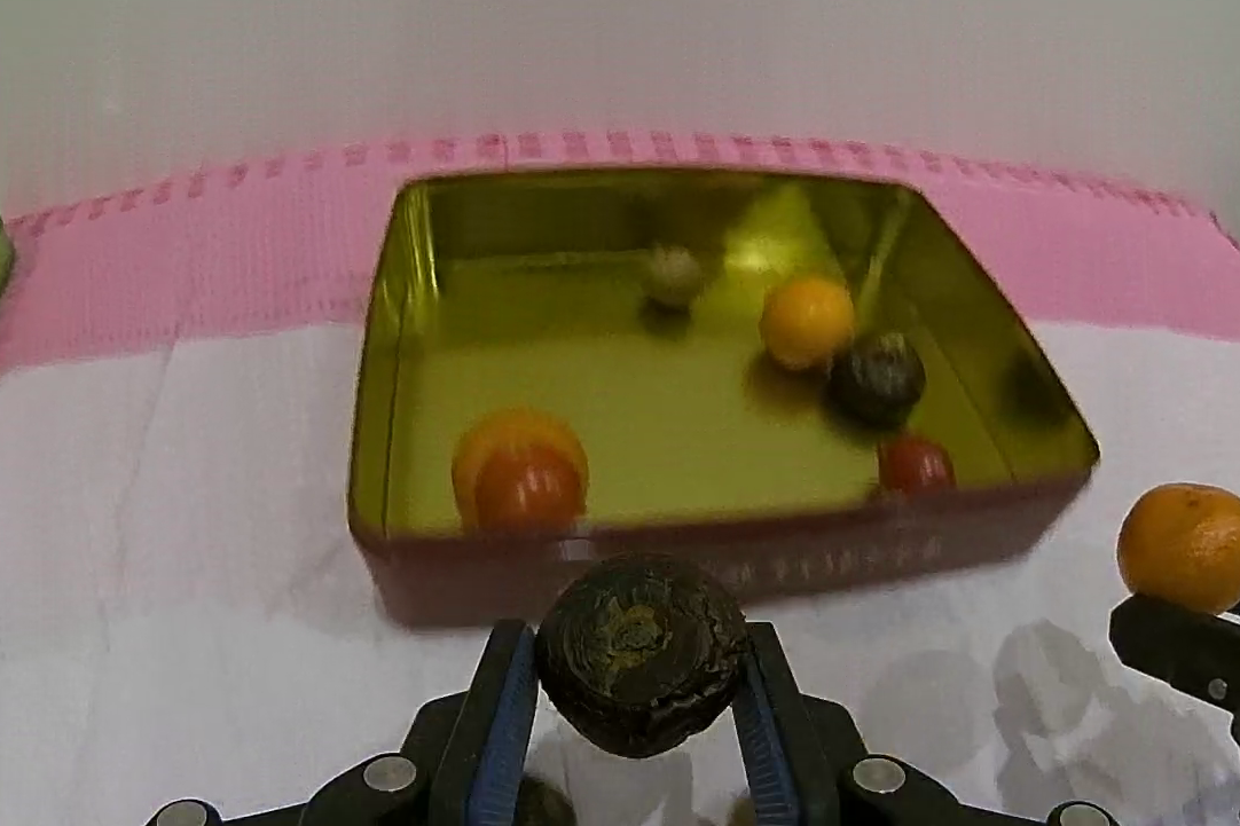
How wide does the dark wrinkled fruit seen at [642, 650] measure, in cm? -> The dark wrinkled fruit seen at [642, 650] measures 3.3 cm across.
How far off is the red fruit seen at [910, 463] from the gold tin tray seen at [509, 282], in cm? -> The real-world distance between the gold tin tray seen at [509, 282] and the red fruit seen at [910, 463] is approximately 18.2 cm.
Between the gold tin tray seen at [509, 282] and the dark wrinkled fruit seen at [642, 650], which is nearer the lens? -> Of the gold tin tray seen at [509, 282] and the dark wrinkled fruit seen at [642, 650], the one nearer the lens is the dark wrinkled fruit.
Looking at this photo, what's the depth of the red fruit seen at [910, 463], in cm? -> From the viewpoint of this photo, the red fruit seen at [910, 463] is 22.4 cm away.
